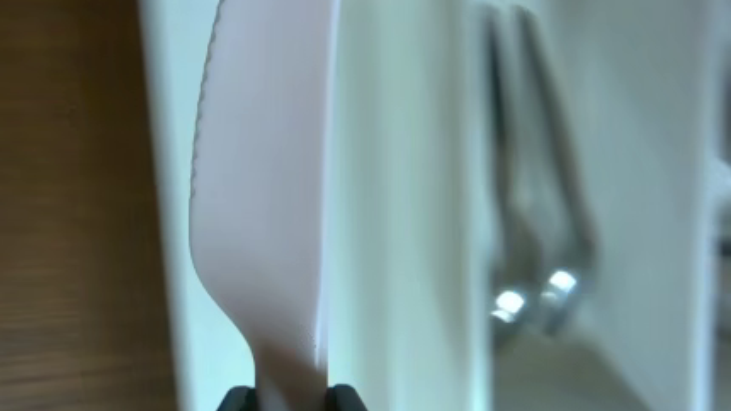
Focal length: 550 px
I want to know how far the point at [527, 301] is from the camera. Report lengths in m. Roughly 0.239 m.
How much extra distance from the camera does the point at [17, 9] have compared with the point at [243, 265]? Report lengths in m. By about 0.093 m.
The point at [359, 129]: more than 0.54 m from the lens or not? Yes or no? no
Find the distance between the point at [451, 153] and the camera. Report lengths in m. It's roughly 0.182 m from the lens.
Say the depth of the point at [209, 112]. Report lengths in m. Estimated at 0.083 m.
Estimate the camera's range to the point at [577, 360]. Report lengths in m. It's roughly 0.244 m from the lens.
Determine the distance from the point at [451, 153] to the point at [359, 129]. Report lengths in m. Looks like 0.046 m.
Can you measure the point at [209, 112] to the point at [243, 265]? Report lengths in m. Estimated: 0.025 m.
